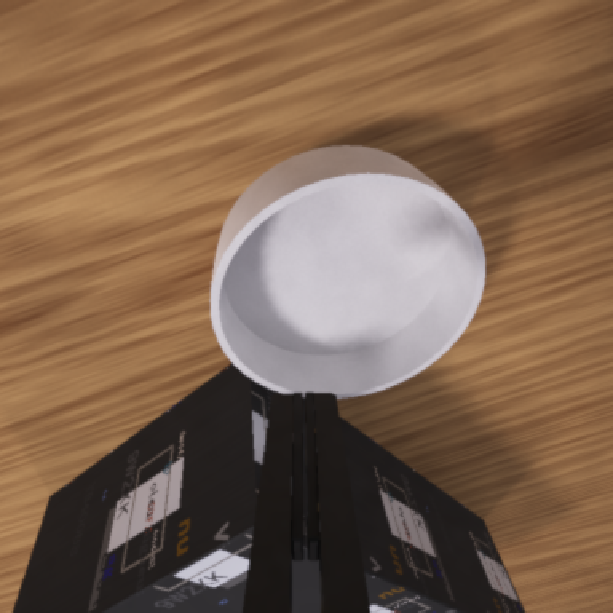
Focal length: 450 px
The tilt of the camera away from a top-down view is 39°.
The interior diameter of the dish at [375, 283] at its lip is 8.8 centimetres.
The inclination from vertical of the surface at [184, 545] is 0°.
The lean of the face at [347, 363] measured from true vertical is 4°.
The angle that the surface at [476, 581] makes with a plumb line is 0°.
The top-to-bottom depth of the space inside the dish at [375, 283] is 2.2 centimetres.
